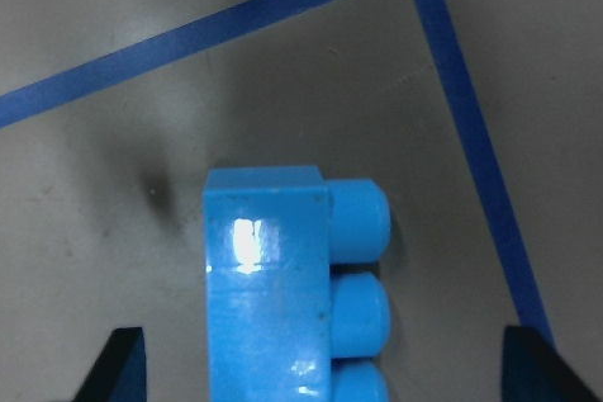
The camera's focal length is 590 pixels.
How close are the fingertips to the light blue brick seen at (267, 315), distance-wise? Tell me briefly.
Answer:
Distance is 0.8 inches.
